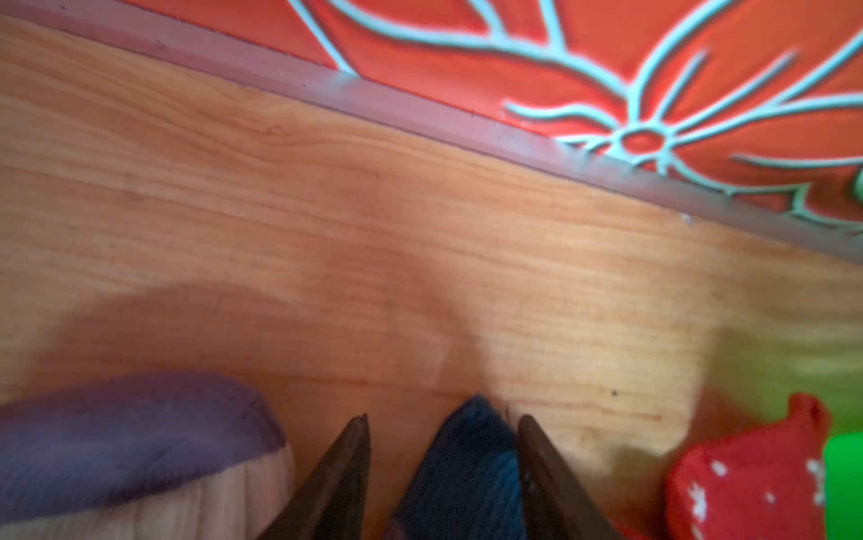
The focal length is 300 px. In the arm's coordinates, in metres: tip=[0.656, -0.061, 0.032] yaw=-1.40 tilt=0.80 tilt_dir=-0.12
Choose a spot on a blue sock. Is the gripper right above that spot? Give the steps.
Blue sock: at (467, 468)
Going straight down, the gripper lands at: (430, 428)
Error right in the image ≈ 0.011 m
Error up in the image ≈ -0.010 m
Image right, in the arm's axes = (cos(yaw), sin(yaw)) = (cos(-1.40), sin(-1.40)) = (0.170, -0.985)
Image up, in the arm's axes = (-sin(yaw), cos(yaw)) = (0.985, 0.170)
Move = error right × image right + error up × image up = 0.011 × (0.170, -0.985) + (-0.010) × (0.985, 0.170) = (-0.008, -0.013) m
New position = tip + move = (0.656, -0.061) + (-0.008, -0.013) = (0.648, -0.074) m
Length of the move = √((-0.008)² + (-0.013)²) = 0.015 m
Lined up (within 0.02 m)? 0.015 < 0.02, so yes
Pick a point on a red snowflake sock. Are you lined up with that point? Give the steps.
Red snowflake sock: at (748, 476)
Going straight down, the gripper lands at: (430, 428)
Error right in the image ≈ 0.122 m
Error up in the image ≈ -0.021 m
Image right, in the arm's axes = (cos(yaw), sin(yaw)) = (cos(-1.40), sin(-1.40)) = (0.170, -0.985)
Image up, in the arm's axes = (-sin(yaw), cos(yaw)) = (0.985, 0.170)
Move = error right × image right + error up × image up = 0.122 × (0.170, -0.985) + (-0.021) × (0.985, 0.170) = (0.000, -0.124) m
New position = tip + move = (0.656, -0.061) + (0.000, -0.124) = (0.656, -0.185) m
Length of the move = √(0.000² + (-0.124)²) = 0.124 m
Lined up (within 0.02 m)? 0.124 ≥ 0.02, so no
